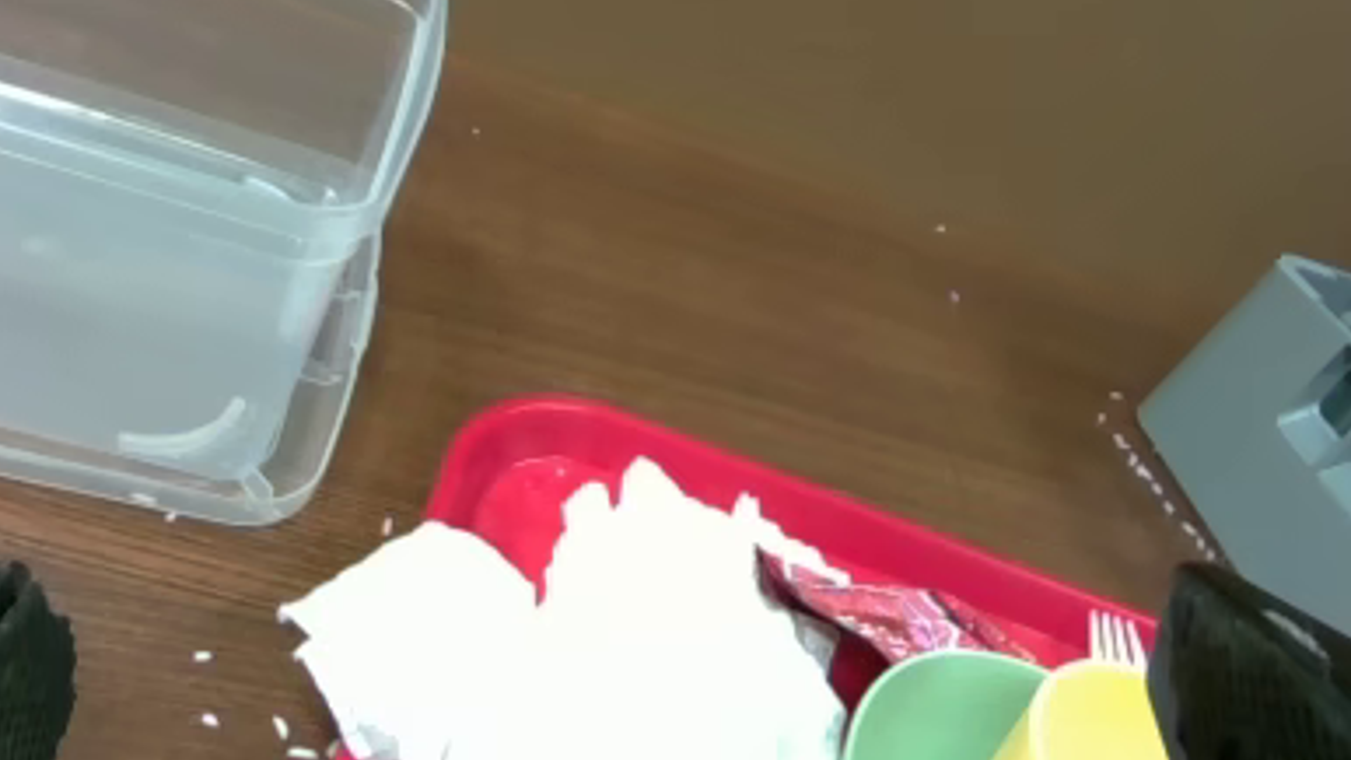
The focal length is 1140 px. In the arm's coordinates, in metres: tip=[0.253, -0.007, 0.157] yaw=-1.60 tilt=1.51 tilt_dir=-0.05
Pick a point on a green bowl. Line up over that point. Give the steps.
Green bowl: pixel (946, 702)
Going straight down, the gripper lands: below the image
Gap right in the image ~ 0.149 m
Gap up in the image ~ 0.130 m
Image right, in the arm's axes = (cos(yaw), sin(yaw)) = (cos(-1.60), sin(-1.60)) = (-0.029, -1.000)
Image up, in the arm's axes = (-sin(yaw), cos(yaw)) = (1.000, -0.029)
Move = gap right * image right + gap up * image up = 0.149 * (-0.029, -1.000) + 0.130 * (1.000, -0.029) = (0.126, -0.153) m
Goal = tip + move = (0.253, -0.007) + (0.126, -0.153) = (0.379, -0.160) m
Length of the move = sqrt(0.126**2 + (-0.153)**2) = 0.198 m
Lined up before the move (within 0.02 m)? 0.198 >= 0.02, so no
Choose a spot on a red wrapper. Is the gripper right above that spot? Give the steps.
Red wrapper: pixel (908, 621)
Going straight down, the gripper lands: below the image
Gap right in the image ~ 0.153 m
Gap up in the image ~ 0.168 m
Image right, in the arm's axes = (cos(yaw), sin(yaw)) = (cos(-1.60), sin(-1.60)) = (-0.029, -1.000)
Image up, in the arm's axes = (-sin(yaw), cos(yaw)) = (1.000, -0.029)
Move = gap right * image right + gap up * image up = 0.153 * (-0.029, -1.000) + 0.168 * (1.000, -0.029) = (0.164, -0.158) m
Goal = tip + move = (0.253, -0.007) + (0.164, -0.158) = (0.417, -0.165) m
Length of the move = sqrt(0.164**2 + (-0.158)**2) = 0.228 m
Lined up (within 0.02 m)? 0.228 >= 0.02, so no
